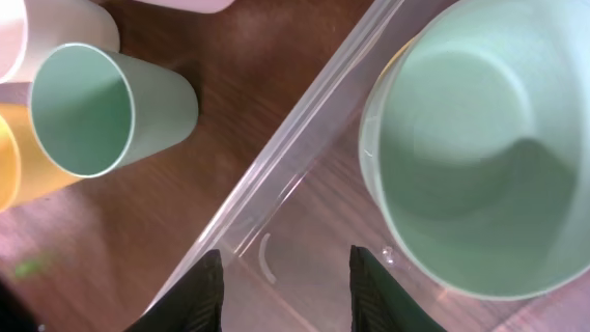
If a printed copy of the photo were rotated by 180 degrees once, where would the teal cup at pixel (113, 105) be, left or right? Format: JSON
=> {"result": "right"}
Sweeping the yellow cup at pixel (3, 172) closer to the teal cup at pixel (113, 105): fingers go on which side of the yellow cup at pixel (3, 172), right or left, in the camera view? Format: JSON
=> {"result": "left"}
